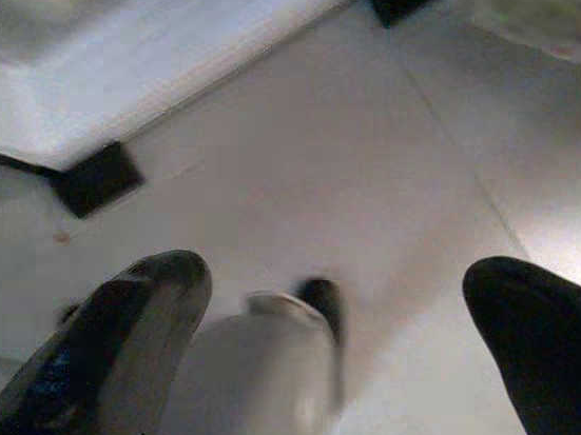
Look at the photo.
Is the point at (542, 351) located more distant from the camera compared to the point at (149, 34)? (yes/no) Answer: No
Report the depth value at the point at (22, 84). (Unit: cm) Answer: Around 54.8 centimetres
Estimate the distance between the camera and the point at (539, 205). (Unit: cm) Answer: Around 57.9 centimetres
